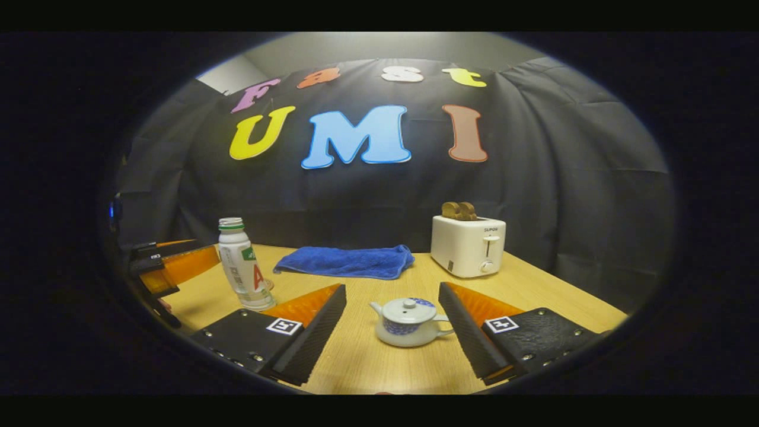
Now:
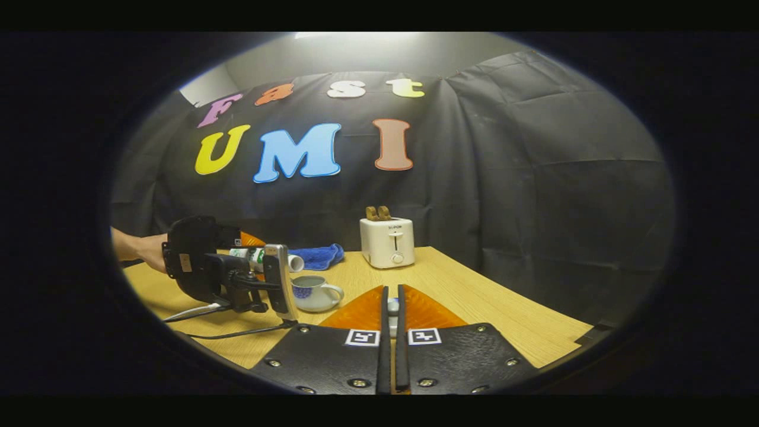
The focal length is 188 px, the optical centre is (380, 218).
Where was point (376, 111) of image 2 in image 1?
[441, 97]
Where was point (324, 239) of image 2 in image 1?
[384, 238]
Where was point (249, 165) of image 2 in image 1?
[297, 149]
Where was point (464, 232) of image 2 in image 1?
[540, 236]
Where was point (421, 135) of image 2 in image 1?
[492, 126]
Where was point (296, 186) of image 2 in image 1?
[355, 174]
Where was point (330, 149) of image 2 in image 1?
[397, 132]
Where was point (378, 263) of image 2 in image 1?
[463, 272]
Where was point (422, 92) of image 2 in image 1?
[483, 83]
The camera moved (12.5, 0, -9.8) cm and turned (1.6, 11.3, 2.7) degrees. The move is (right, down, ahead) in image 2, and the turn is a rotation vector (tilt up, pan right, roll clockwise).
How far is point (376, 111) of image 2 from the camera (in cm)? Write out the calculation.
Same point in image 1: (441, 97)
Lens distortion: too large to triangulate
Depth ≈ 75.4 cm
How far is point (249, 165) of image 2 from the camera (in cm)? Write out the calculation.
Same point in image 1: (297, 149)
Lens distortion: too large to triangulate
Depth ≈ 65.9 cm
